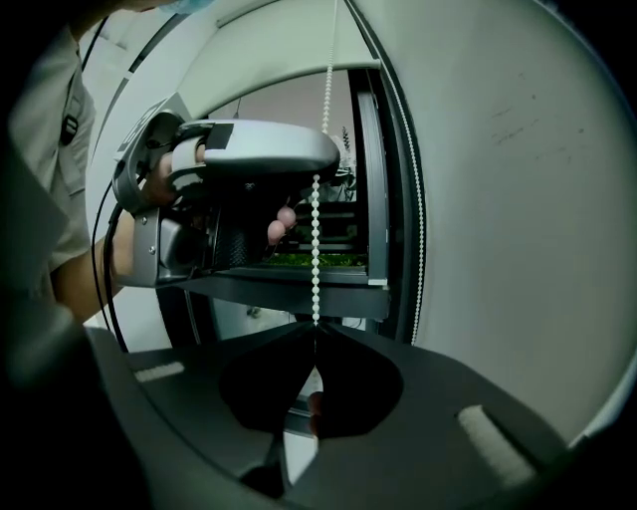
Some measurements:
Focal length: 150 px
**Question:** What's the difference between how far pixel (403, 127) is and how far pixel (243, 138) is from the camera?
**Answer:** 10.6 centimetres

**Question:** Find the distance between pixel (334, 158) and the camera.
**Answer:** 9.6 centimetres

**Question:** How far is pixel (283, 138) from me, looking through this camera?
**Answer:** 8.2 centimetres

